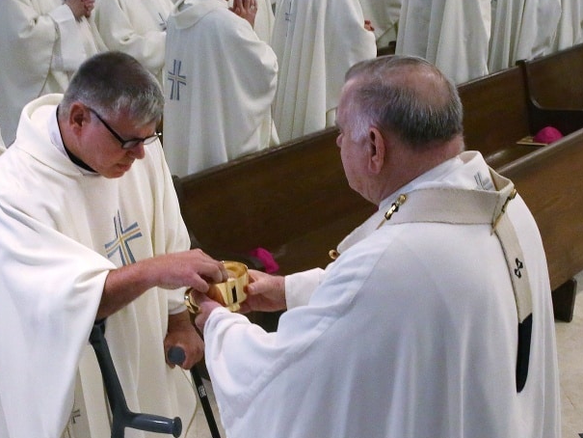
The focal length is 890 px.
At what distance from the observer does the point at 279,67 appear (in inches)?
224

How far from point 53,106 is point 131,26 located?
3084 millimetres

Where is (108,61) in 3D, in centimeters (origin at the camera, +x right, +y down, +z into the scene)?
(-44, -38, 210)

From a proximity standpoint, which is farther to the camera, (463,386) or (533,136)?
(533,136)

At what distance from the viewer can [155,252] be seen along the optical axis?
8.71 ft

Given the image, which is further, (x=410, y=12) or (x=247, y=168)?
(x=410, y=12)

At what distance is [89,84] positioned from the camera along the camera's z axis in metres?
2.09

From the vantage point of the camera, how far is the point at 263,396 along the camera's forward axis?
183 centimetres

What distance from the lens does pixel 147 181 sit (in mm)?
2582

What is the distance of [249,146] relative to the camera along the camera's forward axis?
460 centimetres

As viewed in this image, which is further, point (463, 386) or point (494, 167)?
point (494, 167)

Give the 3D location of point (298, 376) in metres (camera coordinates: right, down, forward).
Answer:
(0.01, 0.31, 1.75)

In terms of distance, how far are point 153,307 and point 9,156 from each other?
61 cm

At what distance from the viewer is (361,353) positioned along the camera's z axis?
168cm

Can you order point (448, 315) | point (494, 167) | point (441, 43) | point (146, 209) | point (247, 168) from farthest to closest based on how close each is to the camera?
1. point (441, 43)
2. point (494, 167)
3. point (247, 168)
4. point (146, 209)
5. point (448, 315)

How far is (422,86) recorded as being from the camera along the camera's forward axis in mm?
1681

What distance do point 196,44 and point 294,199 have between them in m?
0.92

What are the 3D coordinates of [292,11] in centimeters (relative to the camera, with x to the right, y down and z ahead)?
(0, -126, 542)

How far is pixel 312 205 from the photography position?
436 centimetres

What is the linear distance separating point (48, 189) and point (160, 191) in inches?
18.2

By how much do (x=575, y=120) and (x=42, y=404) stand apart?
4324 mm

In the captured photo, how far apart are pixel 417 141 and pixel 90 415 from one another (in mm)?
1314

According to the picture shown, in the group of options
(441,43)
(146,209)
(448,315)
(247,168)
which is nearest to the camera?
(448,315)
